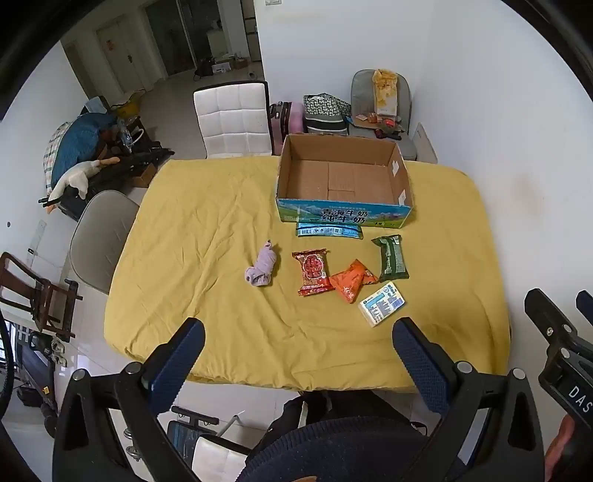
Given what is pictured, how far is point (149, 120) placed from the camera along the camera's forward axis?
231.0 cm

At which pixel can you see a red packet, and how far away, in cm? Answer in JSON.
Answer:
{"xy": [312, 271], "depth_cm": 52.9}

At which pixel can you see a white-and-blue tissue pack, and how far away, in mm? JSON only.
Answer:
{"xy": [381, 303], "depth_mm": 468}

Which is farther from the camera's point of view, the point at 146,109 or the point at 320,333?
the point at 146,109

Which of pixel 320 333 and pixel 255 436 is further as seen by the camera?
pixel 255 436

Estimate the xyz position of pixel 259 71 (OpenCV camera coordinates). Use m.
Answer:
(-0.600, -2.804, 2.686)

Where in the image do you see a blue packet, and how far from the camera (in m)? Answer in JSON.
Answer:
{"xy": [328, 231], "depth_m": 0.583}

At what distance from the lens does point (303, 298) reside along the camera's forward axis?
0.53m

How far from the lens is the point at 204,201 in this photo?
25.70 inches

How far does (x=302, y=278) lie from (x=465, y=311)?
44.1 centimetres

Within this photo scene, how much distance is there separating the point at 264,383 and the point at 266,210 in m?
0.45

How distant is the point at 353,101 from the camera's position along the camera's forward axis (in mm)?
1191

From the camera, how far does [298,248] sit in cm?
57.8

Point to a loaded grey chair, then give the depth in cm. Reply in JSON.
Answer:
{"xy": [362, 94], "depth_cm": 113.1}

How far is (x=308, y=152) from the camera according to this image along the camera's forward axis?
26.44 inches

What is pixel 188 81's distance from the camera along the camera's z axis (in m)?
2.80

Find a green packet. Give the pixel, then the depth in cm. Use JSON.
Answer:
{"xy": [390, 257], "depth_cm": 51.6}

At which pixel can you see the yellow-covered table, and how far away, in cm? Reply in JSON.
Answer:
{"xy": [193, 259], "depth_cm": 57.2}

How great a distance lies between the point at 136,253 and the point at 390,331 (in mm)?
748

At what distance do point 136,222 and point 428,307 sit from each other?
0.92 m

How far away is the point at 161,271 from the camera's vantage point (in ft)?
1.83

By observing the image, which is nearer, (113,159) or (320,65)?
(320,65)

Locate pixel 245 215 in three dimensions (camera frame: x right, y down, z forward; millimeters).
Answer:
(-150, -101, 625)
